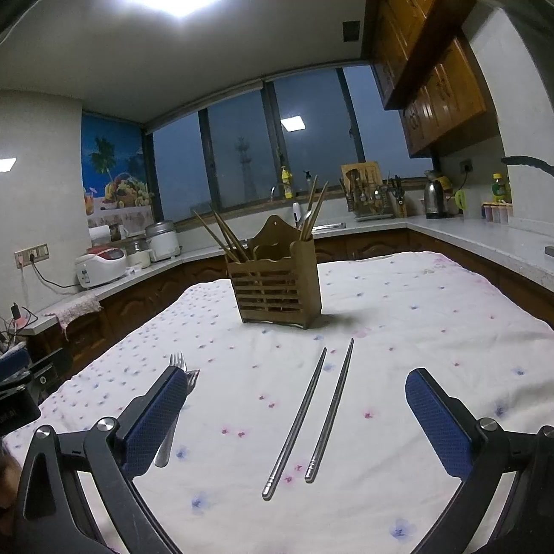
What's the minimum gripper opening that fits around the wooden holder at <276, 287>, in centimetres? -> 15.7 centimetres.
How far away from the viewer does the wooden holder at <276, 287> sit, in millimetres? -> 428 millimetres.
